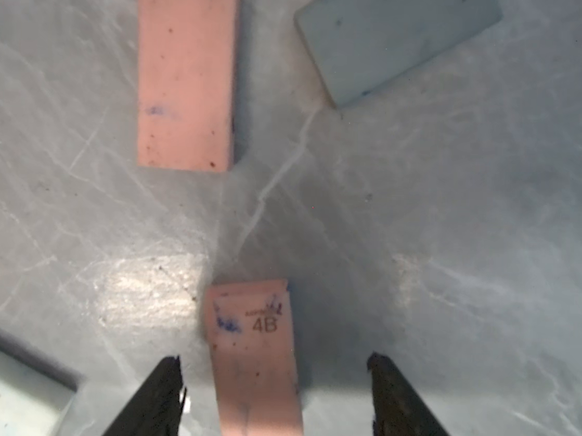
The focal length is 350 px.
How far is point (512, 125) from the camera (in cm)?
9.7
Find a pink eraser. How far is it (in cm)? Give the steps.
Pixel: (257, 375)
Endpoints: (212, 366), (295, 358)
Span in the image = √((295 - 212)² + (366 - 358)²) = 83 px
Physical span ≈ 2.4 cm
Distance = focal length · physical span / span in the image = 350 · 2.4 / 83 = 10.1 cm
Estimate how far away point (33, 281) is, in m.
0.110
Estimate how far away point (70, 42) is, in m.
0.098
